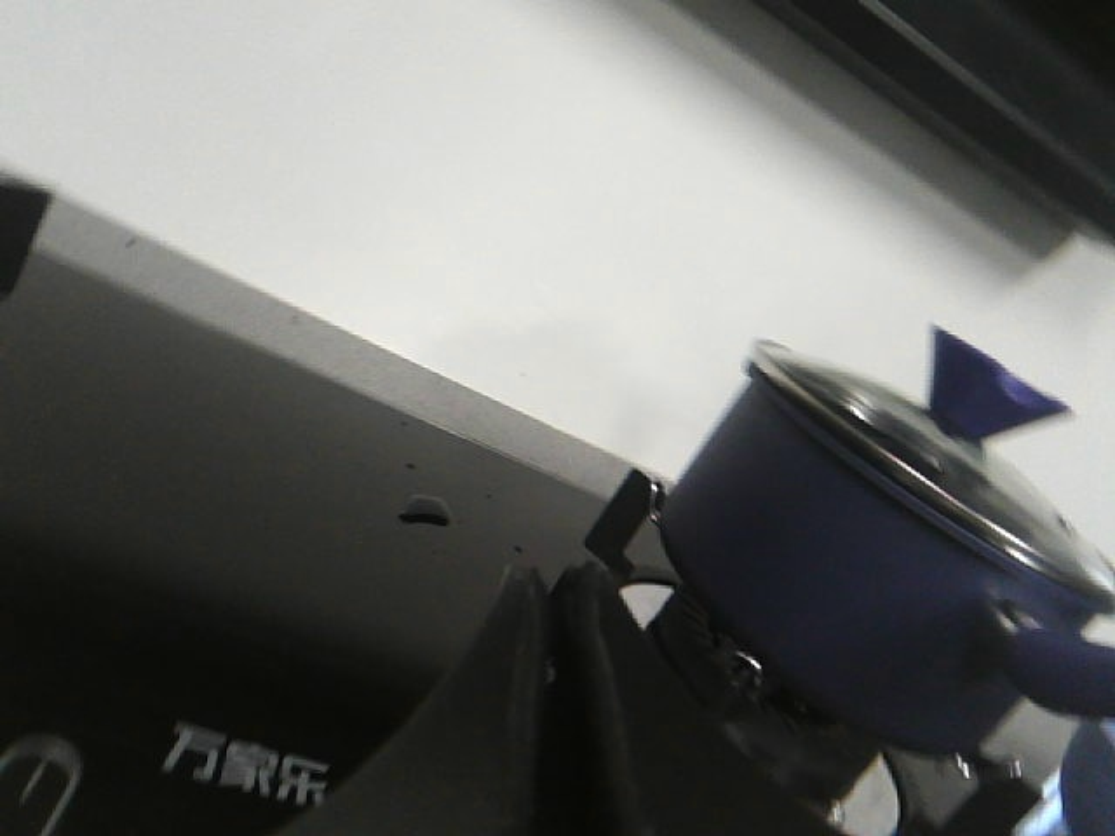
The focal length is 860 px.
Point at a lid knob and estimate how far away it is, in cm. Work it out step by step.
Location: (978, 399)
Edge pixels: (958, 436), (1002, 367)
Span in the image = √((1002 − 958)² + (436 − 367)²) = 82 px
True span ≈ 3.3 cm
Distance from the camera = focal length × true span ÷ span in the image = 860 × 3.3 ÷ 82 = 34.6 cm
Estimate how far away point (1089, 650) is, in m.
0.25
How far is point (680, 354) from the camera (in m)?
0.61
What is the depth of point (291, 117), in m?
0.51
